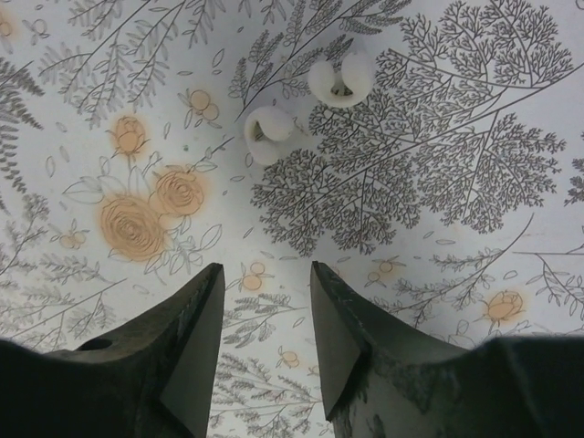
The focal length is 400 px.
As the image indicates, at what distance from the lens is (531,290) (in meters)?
0.214

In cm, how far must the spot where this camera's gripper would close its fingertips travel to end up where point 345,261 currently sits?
8.1

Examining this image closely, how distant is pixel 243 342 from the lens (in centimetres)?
25.4

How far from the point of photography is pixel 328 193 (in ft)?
0.669

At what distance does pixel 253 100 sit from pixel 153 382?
15.1 centimetres

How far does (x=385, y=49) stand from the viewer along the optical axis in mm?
172

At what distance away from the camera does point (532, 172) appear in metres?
0.187

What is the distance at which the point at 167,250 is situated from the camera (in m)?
0.231

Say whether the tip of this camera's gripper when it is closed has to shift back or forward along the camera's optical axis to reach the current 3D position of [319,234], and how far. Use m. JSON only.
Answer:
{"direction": "forward", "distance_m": 0.065}

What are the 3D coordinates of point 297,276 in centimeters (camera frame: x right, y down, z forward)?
(0.3, 3.3, 22.8)

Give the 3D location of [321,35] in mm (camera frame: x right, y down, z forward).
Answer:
(13, -80, 172)

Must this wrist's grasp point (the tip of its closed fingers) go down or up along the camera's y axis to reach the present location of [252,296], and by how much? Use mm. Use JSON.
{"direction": "down", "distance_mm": 27}

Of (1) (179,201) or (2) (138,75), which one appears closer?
(2) (138,75)

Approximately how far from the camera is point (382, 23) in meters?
0.168

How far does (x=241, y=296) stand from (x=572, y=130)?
18.5 centimetres

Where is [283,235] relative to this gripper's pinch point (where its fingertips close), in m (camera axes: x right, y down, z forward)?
(0.005, -0.011, 0.068)

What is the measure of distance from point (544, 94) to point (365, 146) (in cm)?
7.6

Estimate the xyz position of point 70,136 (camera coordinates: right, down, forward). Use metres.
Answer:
(-0.120, -0.045, 0.206)

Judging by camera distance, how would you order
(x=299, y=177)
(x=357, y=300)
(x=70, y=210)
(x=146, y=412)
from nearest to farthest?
(x=146, y=412), (x=357, y=300), (x=299, y=177), (x=70, y=210)

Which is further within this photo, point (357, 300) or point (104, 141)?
point (104, 141)

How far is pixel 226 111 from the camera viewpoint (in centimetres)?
19.1

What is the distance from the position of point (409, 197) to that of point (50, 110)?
0.630 feet

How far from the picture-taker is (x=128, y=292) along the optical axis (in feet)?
0.816

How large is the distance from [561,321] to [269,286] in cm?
16.0

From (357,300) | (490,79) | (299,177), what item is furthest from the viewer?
(299,177)

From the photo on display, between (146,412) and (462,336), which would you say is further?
(462,336)

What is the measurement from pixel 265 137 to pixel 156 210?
0.254 feet
